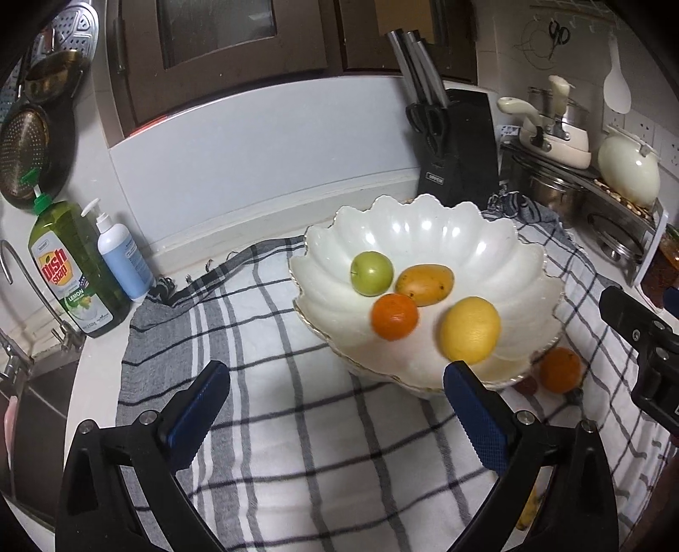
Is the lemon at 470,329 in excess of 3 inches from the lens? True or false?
True
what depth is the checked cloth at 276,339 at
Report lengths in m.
0.274 metres
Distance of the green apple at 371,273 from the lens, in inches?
10.6 inches
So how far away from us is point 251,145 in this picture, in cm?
34.4 centimetres
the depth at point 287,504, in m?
0.148 metres
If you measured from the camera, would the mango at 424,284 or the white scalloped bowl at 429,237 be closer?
The mango
